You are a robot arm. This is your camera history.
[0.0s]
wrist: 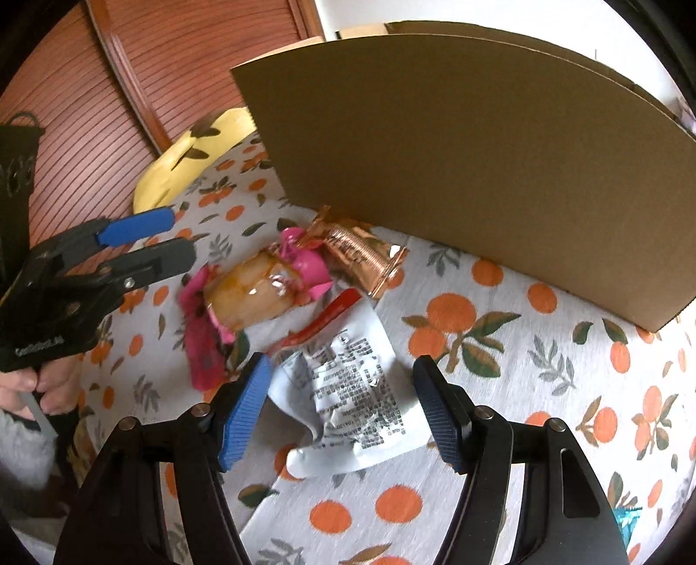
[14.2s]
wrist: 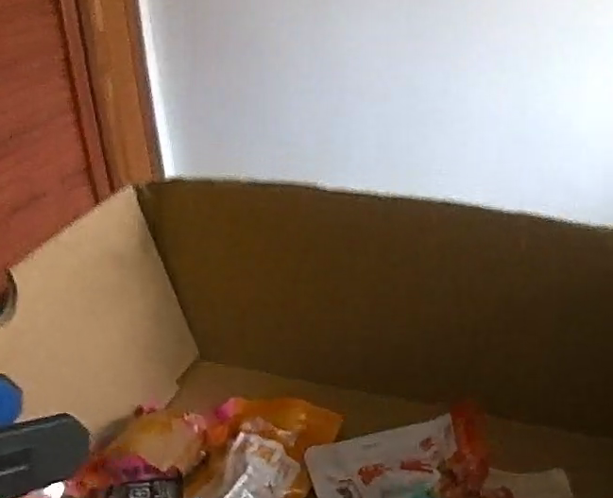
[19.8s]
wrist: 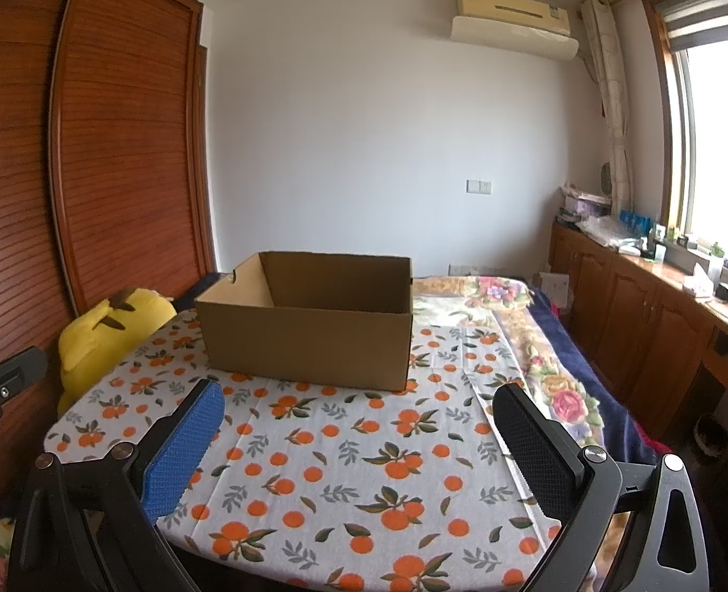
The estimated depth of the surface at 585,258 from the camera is 62.9 inches.
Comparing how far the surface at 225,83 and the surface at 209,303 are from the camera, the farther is the surface at 225,83.
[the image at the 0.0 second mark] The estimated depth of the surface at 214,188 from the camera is 10.5 inches.
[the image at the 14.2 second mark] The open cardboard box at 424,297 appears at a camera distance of 11.4 inches.
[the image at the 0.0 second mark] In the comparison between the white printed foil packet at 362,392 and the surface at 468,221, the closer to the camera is the white printed foil packet at 362,392.
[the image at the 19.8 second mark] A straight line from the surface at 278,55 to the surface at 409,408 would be 92.4 inches long.
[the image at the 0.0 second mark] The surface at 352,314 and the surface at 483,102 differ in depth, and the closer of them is the surface at 483,102.
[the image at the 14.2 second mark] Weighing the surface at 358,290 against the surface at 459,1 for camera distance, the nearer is the surface at 358,290.
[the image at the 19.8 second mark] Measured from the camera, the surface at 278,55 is 68.7 inches away.
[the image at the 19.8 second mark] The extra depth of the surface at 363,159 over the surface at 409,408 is 63.4 inches.
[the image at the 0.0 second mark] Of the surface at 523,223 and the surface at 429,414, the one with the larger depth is the surface at 523,223.
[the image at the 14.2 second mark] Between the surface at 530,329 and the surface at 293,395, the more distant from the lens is the surface at 293,395.
